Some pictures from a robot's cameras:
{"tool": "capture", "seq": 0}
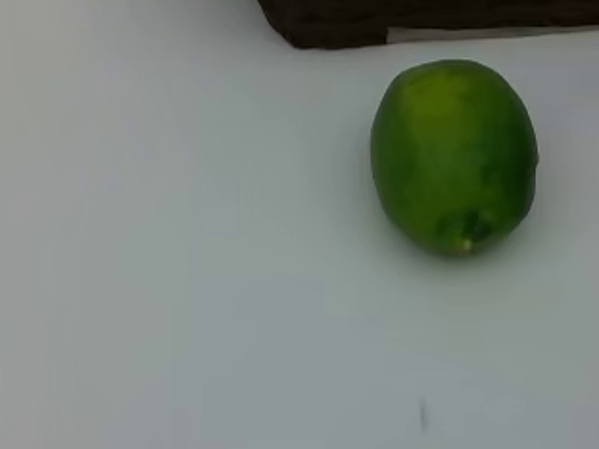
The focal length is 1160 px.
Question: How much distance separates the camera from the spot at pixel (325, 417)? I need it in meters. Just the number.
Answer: 0.406

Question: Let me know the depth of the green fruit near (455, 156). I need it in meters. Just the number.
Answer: 0.418

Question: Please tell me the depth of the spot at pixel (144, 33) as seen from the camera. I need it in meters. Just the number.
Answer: 0.547

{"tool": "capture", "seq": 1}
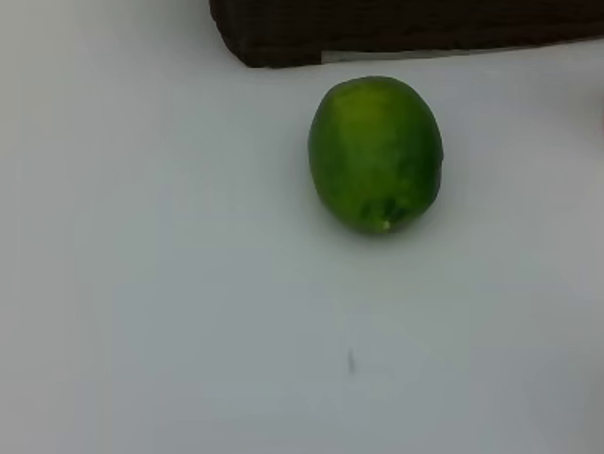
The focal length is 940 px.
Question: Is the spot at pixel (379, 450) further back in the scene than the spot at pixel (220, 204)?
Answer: No.

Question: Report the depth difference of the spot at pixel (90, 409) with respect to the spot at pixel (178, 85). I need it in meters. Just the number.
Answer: -0.133

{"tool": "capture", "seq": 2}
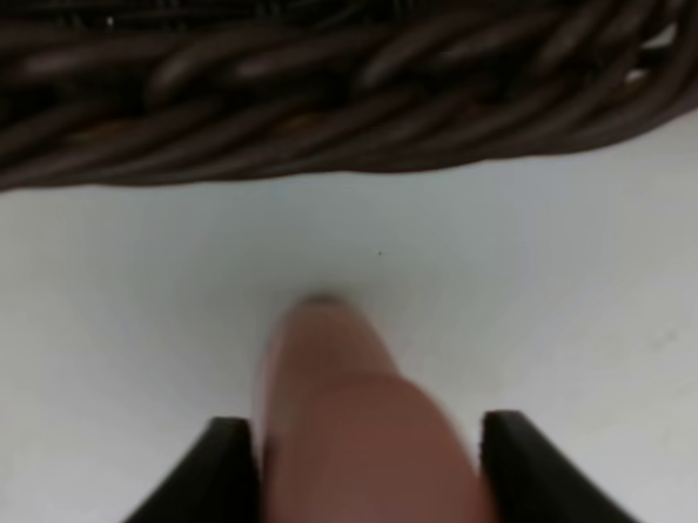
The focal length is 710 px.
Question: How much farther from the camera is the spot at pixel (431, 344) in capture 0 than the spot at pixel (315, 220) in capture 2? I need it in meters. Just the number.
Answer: 0.279

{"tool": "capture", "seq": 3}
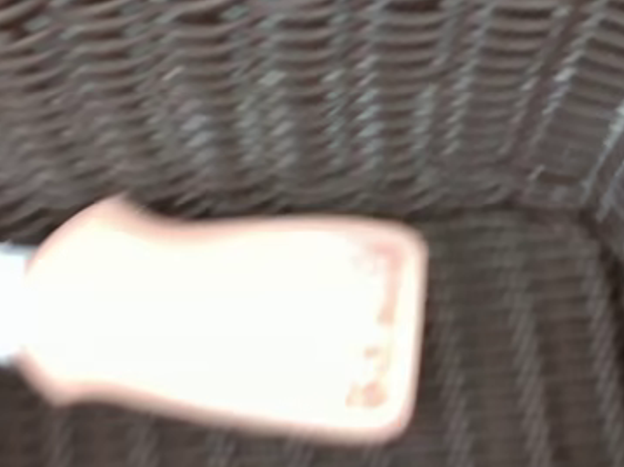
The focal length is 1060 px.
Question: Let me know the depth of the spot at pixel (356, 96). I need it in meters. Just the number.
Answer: 0.275

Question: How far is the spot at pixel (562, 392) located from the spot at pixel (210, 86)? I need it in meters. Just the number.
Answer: 0.138

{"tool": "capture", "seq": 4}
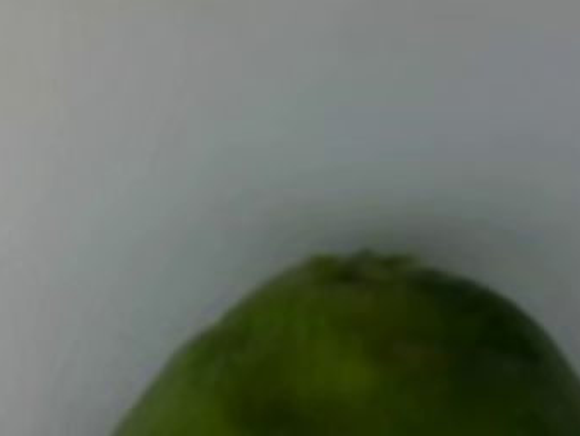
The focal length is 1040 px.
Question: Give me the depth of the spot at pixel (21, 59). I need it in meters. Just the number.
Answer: 0.141

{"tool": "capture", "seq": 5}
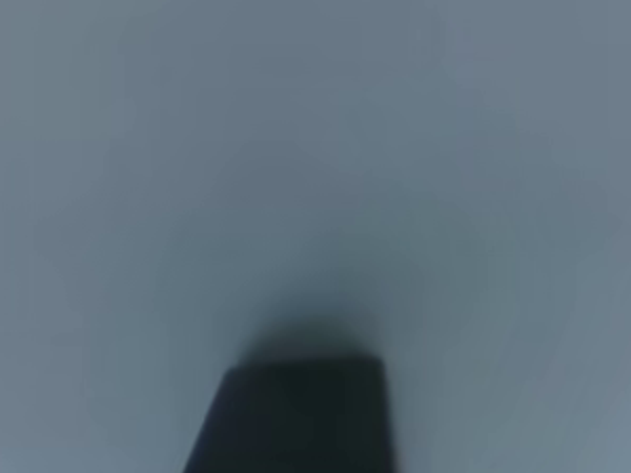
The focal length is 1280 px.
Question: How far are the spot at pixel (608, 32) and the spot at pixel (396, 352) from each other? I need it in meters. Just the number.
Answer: 0.076

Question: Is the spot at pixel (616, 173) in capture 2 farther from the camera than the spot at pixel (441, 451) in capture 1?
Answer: No.

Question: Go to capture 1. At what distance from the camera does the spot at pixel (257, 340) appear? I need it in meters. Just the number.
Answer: 0.415

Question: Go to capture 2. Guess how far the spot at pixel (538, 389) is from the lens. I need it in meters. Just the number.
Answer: 0.155

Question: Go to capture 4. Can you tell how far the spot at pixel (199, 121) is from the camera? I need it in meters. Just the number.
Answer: 0.140

